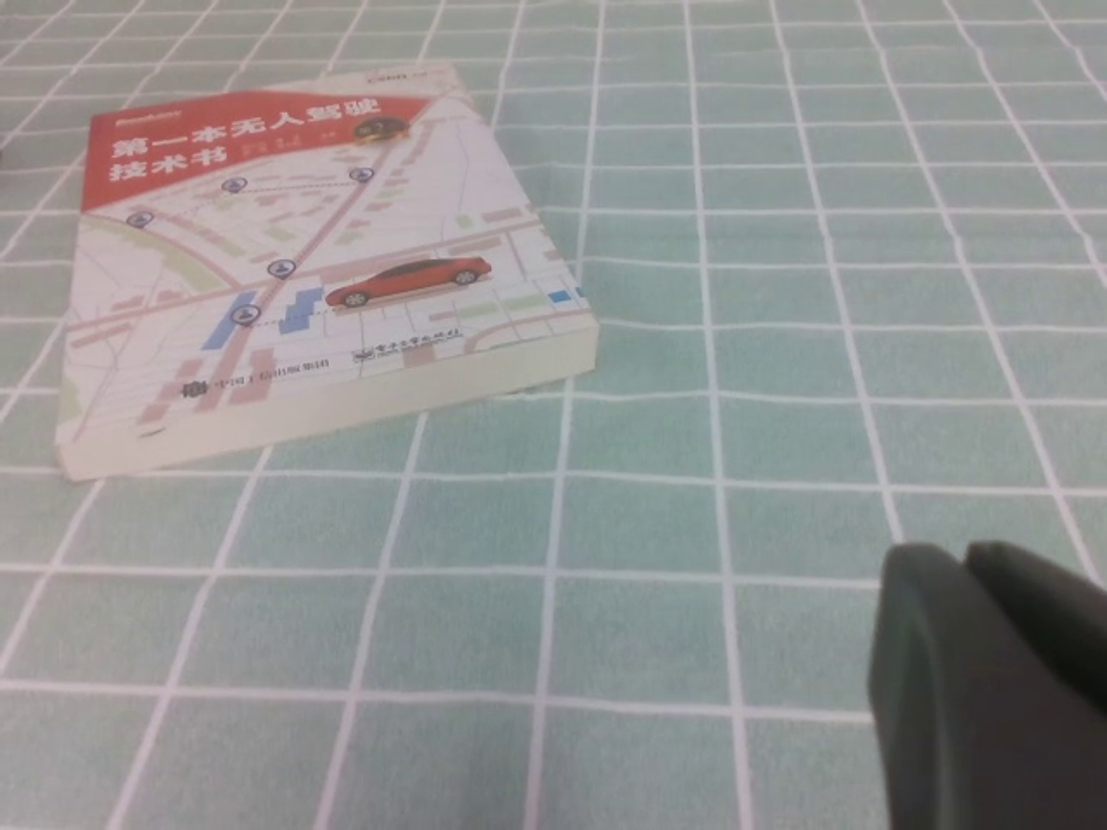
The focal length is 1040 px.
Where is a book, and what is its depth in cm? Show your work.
Location: (296, 260)
Endpoints: (70, 304), (530, 205)
Apparent size = √((530 - 70)² + (304 - 205)²) = 471 px
Physical size ≈ 17.1 cm
Distance from the camera = focal length × physical size / apparent size = 1040 × 17.1 / 471 = 37.8 cm
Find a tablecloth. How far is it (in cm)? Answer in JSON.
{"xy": [831, 260], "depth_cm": 39.5}
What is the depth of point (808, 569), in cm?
28.4
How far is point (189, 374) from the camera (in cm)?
34.1
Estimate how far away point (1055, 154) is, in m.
0.44
